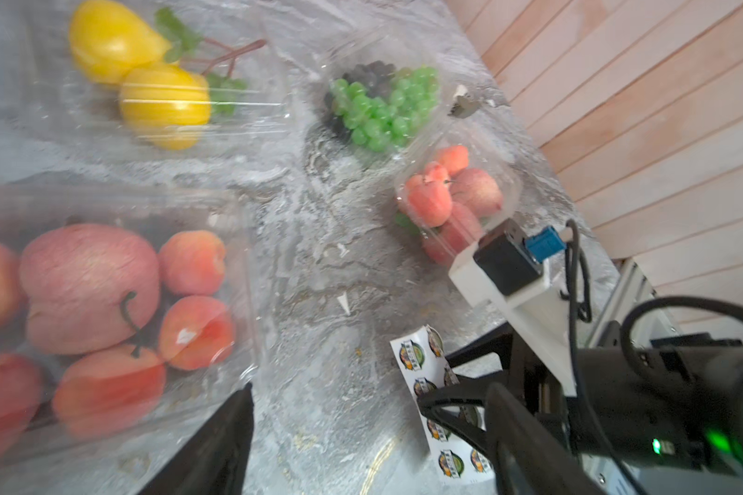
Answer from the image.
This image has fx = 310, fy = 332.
fingertip distance (the sticker @ <449, 461>) (inches) = 7.9
